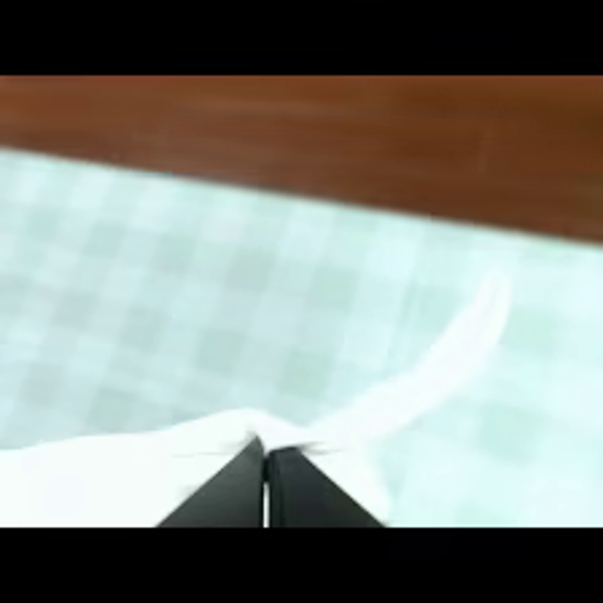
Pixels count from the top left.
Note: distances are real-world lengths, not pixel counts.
- Distance (pixel (20, 345), pixel (127, 367)): 12.0 centimeters.
- pixel (20, 345)-pixel (356, 375) closer to camera: Pixel (356, 375).
- depth at pixel (410, 423): 46.1 centimeters.
- Euclidean pixel (410, 423)–pixel (356, 375): 5.5 centimeters.
- 3D dist pixel (343, 310) to pixel (305, 386): 6.9 centimeters.
